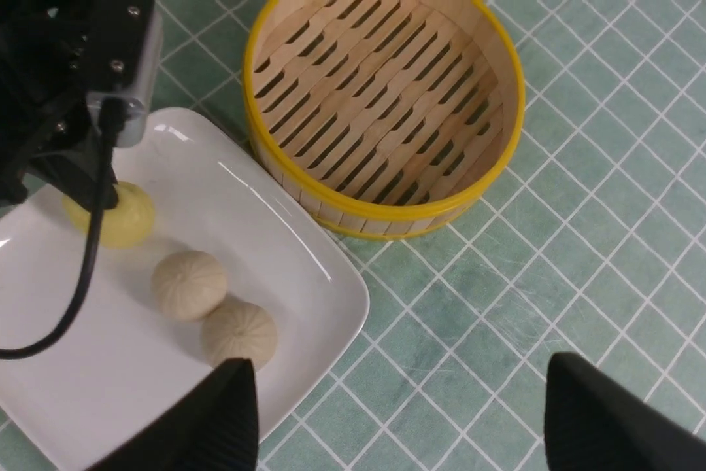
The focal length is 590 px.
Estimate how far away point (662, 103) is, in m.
0.583
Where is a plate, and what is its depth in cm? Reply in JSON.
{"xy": [82, 394], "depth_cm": 42.0}
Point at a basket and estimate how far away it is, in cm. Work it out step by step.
Pixel: (384, 84)
Edges: (248, 119), (522, 119)
Apparent span = 522 - 248 = 274 px
Actual span ~ 21.3 cm
Distance = focal length * actual span / apparent span = 590 * 21.3 / 274 = 45.9 cm
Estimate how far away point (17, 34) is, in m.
0.290
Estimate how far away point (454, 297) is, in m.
0.491
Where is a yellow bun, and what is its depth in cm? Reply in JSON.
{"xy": [129, 220], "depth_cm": 42.9}
